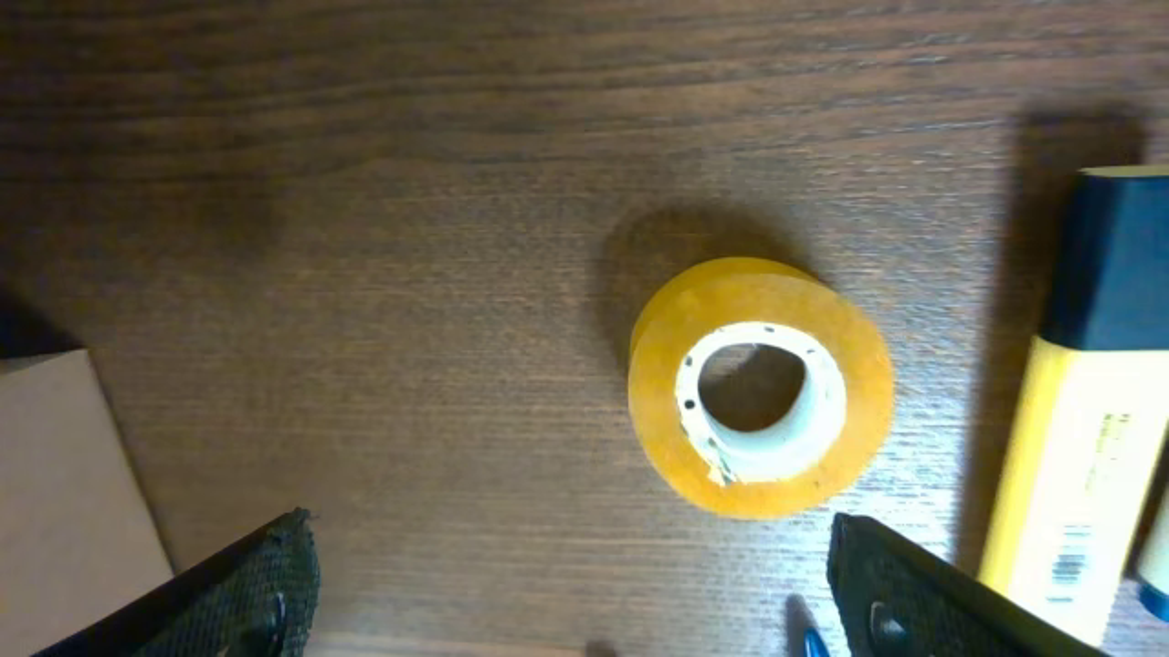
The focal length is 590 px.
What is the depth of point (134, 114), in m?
0.137
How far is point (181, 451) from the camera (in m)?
0.164
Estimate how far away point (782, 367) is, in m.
0.140
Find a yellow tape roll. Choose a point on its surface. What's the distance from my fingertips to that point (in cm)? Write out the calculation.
Where the fingertips would meet: at (578, 543), depth: about 9.5 cm
Yellow tape roll: at (764, 473), depth: about 13.0 cm
Ahead = object depth - fingertip depth = 13.0 - 9.5 = 3.5 cm
Right of the fingertips: about 4.1 cm
Down from the fingertips: about -0.3 cm
Total distance = sqrt(ahead^2 + right^2 + down^2) = sqrt(3.5^2 + 4.1^2 + (-0.3)^2) = 5.4 cm
